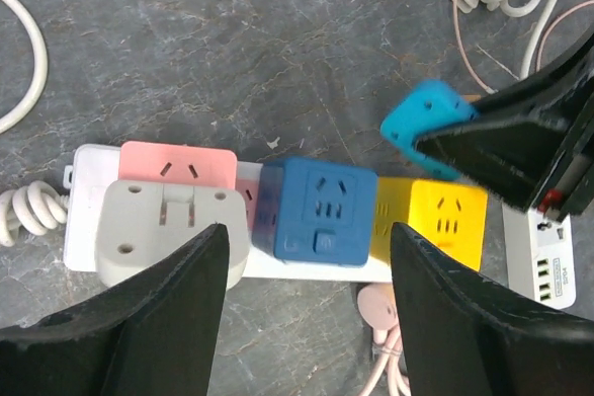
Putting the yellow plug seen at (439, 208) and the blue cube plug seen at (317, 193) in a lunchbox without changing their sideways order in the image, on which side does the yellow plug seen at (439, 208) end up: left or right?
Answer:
right
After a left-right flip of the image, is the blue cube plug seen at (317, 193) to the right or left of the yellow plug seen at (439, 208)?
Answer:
right
